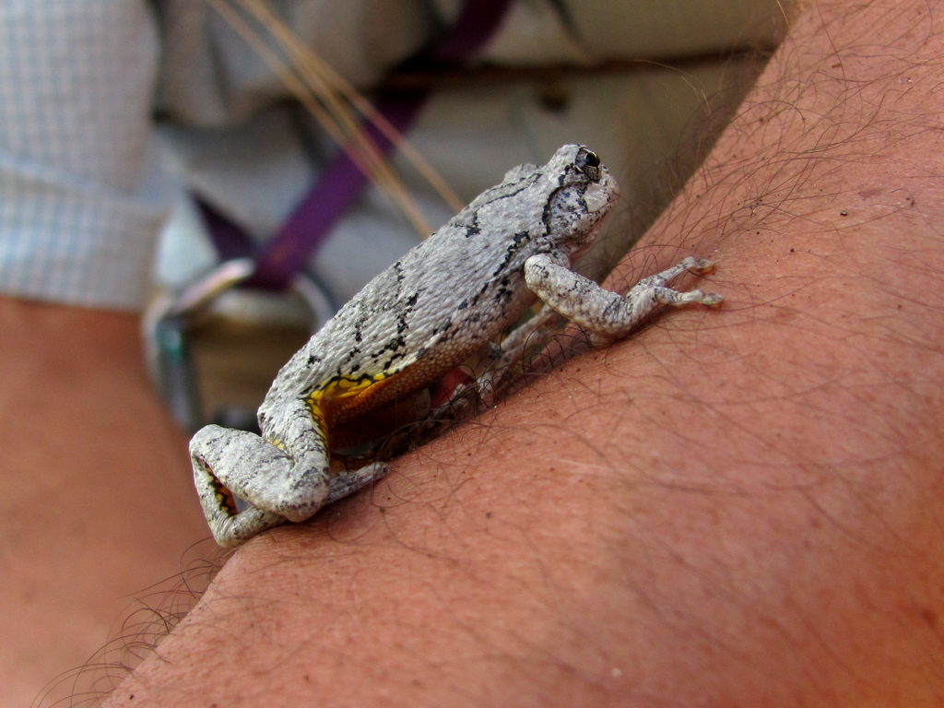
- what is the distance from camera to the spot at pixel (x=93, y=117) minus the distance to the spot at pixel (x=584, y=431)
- 13.4 cm
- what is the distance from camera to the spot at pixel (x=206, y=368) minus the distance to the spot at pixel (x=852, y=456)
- 20.7 cm
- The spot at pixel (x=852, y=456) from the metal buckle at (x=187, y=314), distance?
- 22.6 cm
